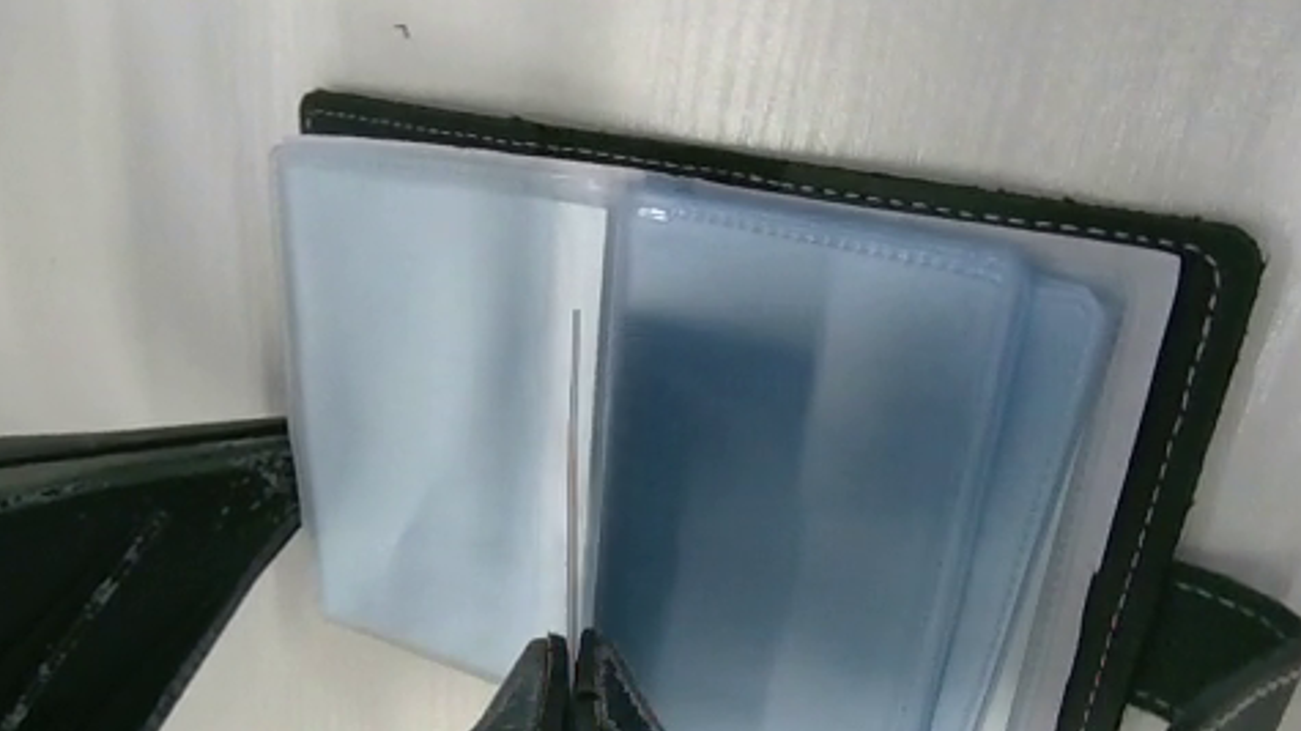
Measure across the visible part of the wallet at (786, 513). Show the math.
Actual size ≈ 15.6 cm
Edge pixels: (294, 441), (1234, 580)
Apparent size = sqrt((1234 - 294)^2 + (580 - 441)^2) = 950 px
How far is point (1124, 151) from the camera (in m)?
0.123
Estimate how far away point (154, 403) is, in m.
0.265
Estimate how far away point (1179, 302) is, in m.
0.123
